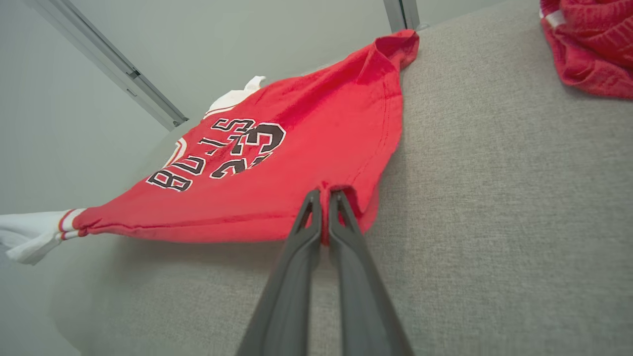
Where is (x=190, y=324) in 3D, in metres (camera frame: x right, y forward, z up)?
(-0.112, 0.213, -0.132)

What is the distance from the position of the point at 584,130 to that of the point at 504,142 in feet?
0.146

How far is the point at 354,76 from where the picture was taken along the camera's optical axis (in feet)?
0.936

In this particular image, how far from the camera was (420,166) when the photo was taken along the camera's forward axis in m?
0.187

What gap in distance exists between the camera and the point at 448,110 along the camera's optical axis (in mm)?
209

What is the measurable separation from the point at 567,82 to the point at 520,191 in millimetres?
98

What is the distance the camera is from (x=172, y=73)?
37.48 inches

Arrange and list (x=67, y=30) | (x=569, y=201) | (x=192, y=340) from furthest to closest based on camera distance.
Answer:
(x=67, y=30), (x=192, y=340), (x=569, y=201)

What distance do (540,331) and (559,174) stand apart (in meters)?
0.089

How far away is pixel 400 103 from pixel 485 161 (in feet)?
0.311

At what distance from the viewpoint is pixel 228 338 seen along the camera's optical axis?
0.615 ft

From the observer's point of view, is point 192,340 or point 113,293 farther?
point 113,293

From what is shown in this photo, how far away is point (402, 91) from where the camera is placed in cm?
25.5

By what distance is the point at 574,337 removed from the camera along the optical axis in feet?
0.336

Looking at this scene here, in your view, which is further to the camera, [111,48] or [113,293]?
[111,48]

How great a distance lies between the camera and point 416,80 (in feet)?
0.840

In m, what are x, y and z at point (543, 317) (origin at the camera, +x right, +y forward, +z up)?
(0.108, 0.111, -0.067)
